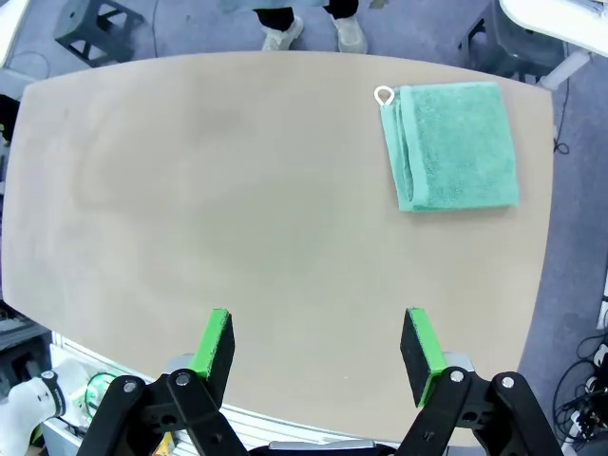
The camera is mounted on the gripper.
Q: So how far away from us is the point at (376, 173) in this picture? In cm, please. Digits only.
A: 48.2
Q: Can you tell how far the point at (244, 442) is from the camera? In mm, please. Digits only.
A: 698
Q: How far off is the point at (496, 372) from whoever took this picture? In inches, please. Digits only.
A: 17.8
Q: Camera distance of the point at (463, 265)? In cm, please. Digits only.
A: 46.1
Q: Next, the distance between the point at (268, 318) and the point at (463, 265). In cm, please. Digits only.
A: 30.3
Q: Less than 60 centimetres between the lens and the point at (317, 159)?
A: Yes.
